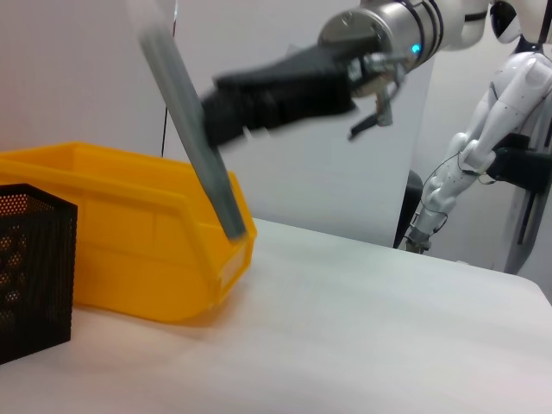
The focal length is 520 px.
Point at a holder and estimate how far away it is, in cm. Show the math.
Location: (30, 268)
Edges: (38, 190), (38, 351)
Size in pixels = 351 - 190 = 161 px
Physical size: about 12.2 cm
Distance from the camera = focal length * physical size / size in pixels = 520 * 12.2 / 161 = 39.4 cm
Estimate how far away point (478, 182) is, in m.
2.322
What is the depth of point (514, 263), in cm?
198.5
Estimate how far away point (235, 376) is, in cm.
39.9
